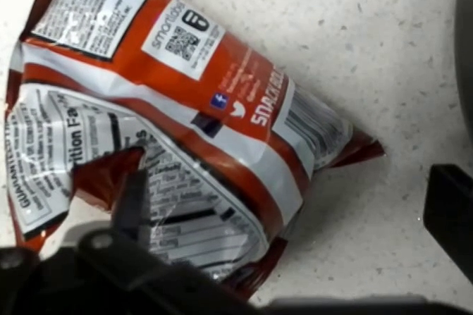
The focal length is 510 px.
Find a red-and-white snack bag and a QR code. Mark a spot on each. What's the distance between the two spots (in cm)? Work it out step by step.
Red-and-white snack bag: pixel (144, 91), depth ≈ 17.6 cm
QR code: pixel (182, 44), depth ≈ 18.5 cm
Gap in the image plane ≈ 2.2 cm
Depth gap = 18.5 − 17.6 = 0.9 cm
Straight-line distance = √(gap in the image plane² + depth gap²) = √(2.2² + 0.9²) = 2.4 cm
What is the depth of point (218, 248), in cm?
16.7
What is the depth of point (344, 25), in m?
0.215
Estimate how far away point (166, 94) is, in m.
0.179
